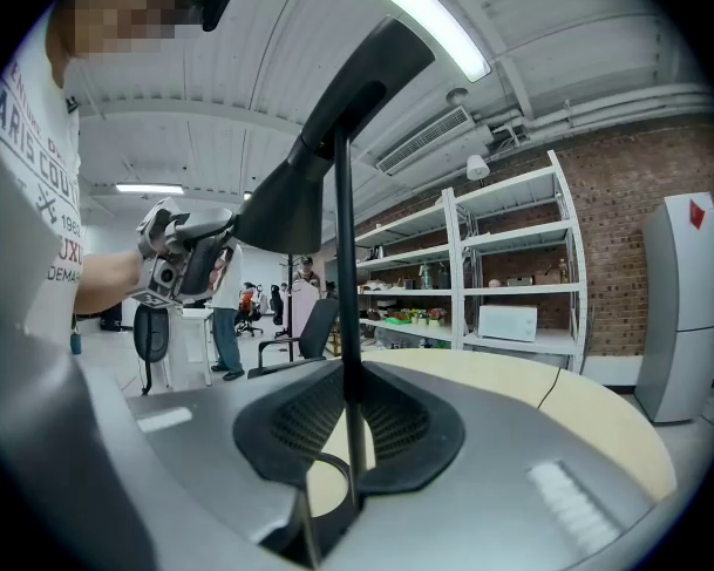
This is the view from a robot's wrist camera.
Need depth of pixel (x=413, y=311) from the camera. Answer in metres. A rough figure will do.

2.19 m

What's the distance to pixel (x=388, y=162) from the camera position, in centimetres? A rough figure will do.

195 cm

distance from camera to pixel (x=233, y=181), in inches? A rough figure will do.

94 in

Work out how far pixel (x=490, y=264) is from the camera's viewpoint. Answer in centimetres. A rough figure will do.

166 cm

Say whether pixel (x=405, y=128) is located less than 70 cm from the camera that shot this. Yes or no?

no

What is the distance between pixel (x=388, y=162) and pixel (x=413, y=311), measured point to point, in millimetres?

1936 mm

